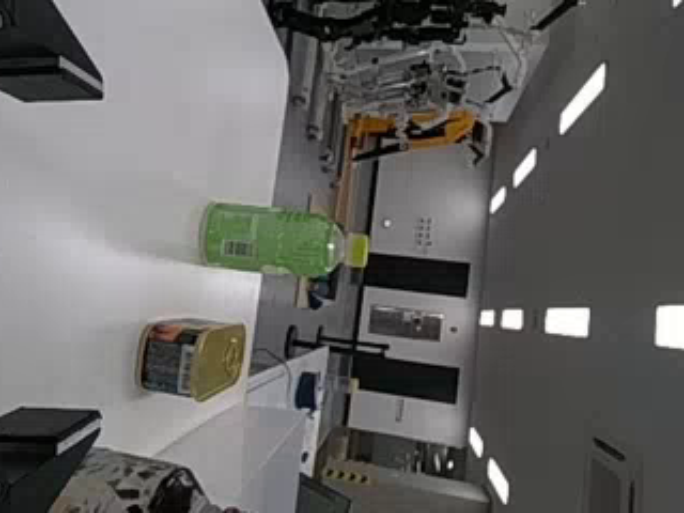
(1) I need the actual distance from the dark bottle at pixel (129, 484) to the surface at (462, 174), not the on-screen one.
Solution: Roughly 1009.4 centimeters.
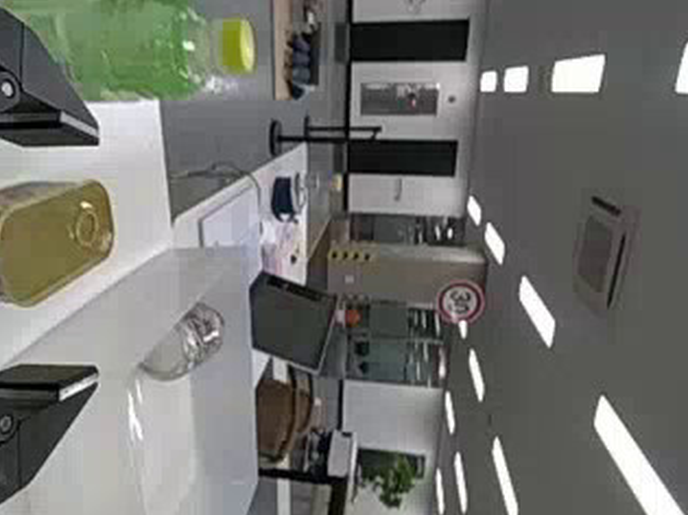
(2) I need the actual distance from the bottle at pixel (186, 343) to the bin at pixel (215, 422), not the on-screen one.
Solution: Roughly 19.1 centimeters.
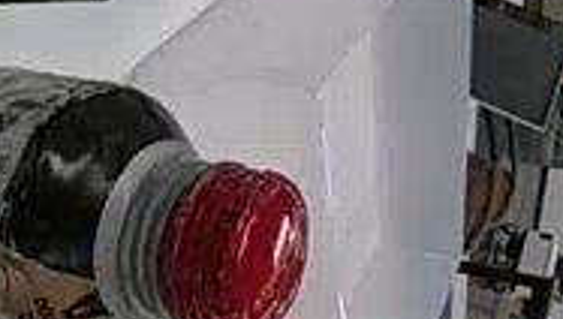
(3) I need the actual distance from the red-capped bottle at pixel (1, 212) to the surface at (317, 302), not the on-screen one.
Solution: Roughly 20.9 centimeters.
